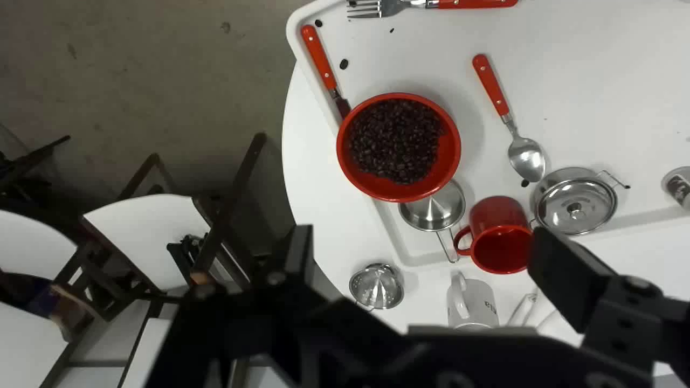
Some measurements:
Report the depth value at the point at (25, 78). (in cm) roughly 150.5 cm
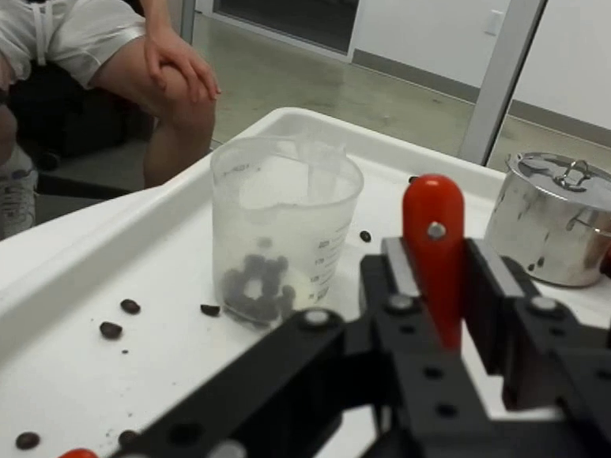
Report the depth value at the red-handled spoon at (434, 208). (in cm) roughly 16.2 cm
